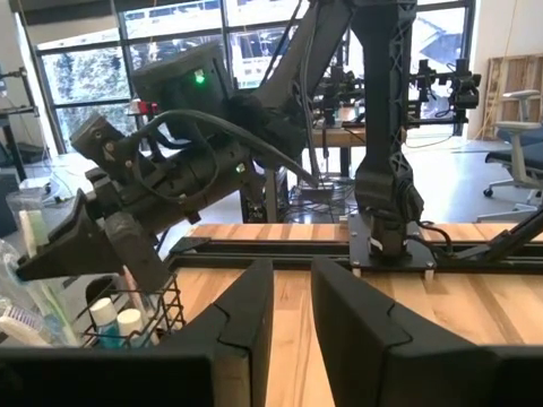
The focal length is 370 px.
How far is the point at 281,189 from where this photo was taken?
2546 millimetres

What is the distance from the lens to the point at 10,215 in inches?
122.66

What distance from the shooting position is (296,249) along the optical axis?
25.40 inches

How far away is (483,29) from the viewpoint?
12.008 ft

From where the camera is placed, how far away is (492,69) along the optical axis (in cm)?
374.4

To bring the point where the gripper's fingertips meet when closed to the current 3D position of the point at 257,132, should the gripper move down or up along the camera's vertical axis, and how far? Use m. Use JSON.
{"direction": "up", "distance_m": 0.083}

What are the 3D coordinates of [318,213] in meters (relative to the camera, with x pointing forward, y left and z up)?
(2.568, -0.324, -0.068)

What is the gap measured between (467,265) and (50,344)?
546 millimetres

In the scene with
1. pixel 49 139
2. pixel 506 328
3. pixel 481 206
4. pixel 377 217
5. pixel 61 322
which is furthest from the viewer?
pixel 49 139

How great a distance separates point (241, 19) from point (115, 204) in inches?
173.84

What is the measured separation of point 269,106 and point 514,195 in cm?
314.7

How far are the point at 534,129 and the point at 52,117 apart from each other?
5.378 m

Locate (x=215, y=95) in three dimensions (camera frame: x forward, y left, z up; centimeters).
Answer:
(29.8, 4.6, 8.8)

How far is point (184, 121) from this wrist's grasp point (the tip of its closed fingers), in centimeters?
21.2

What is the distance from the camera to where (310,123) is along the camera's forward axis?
368mm

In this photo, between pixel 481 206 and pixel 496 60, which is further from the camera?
pixel 496 60

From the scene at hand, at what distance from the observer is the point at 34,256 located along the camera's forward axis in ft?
0.936

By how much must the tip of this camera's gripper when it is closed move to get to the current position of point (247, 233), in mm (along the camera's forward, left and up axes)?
(622, 56, -40)

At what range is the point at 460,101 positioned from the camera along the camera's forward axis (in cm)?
158.7

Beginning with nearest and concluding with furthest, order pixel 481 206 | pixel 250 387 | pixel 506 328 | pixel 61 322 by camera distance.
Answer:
pixel 250 387
pixel 61 322
pixel 506 328
pixel 481 206

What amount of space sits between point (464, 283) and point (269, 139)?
1.267 feet

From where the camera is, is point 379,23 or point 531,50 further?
point 531,50

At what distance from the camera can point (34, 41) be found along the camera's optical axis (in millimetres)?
4631

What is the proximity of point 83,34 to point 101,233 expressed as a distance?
5272 millimetres

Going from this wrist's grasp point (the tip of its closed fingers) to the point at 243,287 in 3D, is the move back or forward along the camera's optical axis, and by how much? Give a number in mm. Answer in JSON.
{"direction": "back", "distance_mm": 28}

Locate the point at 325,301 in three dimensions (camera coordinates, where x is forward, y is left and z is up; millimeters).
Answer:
(88, -13, -24)

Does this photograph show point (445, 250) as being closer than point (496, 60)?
Yes
